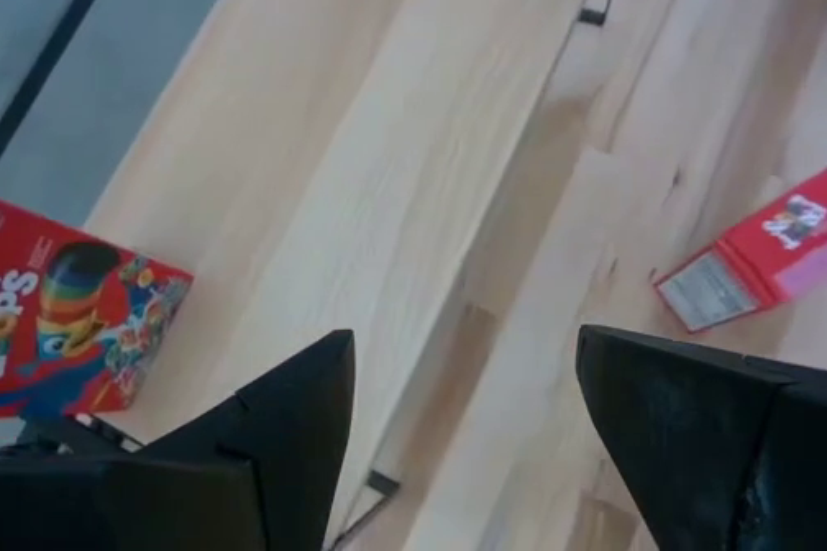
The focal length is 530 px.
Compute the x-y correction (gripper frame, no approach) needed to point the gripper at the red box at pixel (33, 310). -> 14.5 cm left / 2.4 cm down
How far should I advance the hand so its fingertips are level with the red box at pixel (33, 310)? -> 7.1 cm
